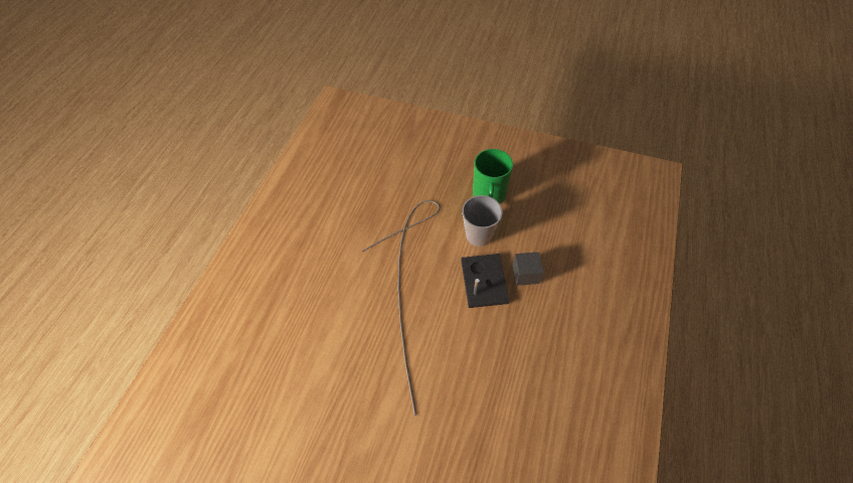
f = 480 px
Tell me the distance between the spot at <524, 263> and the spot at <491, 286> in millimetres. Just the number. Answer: 87
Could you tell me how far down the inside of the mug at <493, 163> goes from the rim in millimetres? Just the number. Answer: 103
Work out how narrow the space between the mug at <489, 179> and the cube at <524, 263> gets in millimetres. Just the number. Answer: 133
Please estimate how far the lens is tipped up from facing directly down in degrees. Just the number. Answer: 32
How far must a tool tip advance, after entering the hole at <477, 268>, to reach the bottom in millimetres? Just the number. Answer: 6
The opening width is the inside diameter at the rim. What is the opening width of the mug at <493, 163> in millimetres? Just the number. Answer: 82
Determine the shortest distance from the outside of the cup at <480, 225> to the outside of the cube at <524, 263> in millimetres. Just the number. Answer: 69
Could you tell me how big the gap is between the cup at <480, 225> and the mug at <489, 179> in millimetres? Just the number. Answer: 11
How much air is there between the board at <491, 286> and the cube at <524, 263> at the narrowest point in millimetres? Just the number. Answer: 25
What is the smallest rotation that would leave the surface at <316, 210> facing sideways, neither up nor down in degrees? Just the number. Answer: 90
